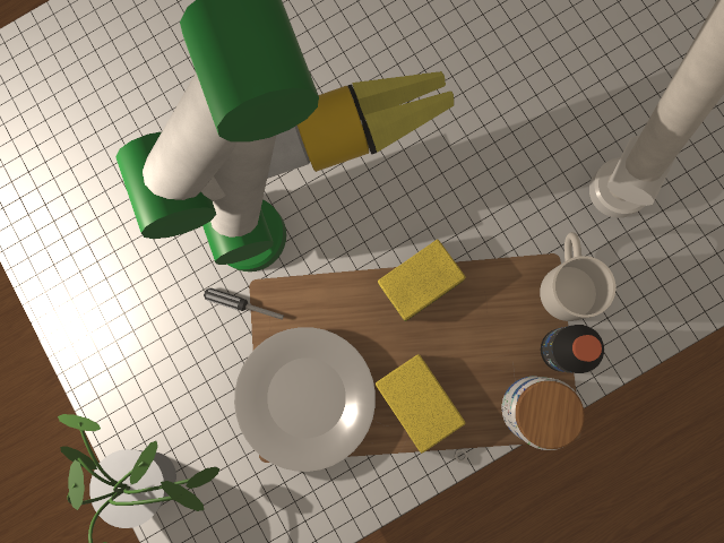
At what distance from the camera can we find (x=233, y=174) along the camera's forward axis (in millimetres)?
632

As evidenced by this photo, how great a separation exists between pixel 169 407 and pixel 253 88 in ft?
1.99

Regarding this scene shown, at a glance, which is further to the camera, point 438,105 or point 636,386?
point 636,386

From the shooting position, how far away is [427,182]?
3.143 ft

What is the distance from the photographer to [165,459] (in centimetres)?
90.8

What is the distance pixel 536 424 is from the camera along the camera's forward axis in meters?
0.80

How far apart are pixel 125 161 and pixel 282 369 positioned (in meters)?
0.38

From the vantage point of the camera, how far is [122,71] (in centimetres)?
101.1

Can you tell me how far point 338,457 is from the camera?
89.6 cm

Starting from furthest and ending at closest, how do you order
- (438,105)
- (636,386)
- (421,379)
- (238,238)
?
1. (636,386)
2. (421,379)
3. (238,238)
4. (438,105)

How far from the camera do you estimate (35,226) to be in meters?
0.99

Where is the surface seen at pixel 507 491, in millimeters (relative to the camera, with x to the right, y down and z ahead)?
(342, 517, 1603)

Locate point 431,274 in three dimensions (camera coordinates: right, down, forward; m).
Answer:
(0.092, 0.004, 0.906)

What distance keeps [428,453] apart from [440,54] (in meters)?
0.56

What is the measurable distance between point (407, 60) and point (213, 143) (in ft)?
1.68

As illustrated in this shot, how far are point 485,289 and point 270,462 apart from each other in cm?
37.0

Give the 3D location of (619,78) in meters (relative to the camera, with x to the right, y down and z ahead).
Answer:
(0.362, -0.271, 0.958)

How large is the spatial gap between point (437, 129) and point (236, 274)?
349 millimetres

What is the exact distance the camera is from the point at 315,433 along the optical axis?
919 mm

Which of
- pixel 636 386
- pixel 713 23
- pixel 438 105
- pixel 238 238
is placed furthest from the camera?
pixel 636 386

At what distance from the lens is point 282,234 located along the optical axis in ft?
3.05

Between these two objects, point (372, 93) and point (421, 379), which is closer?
point (372, 93)
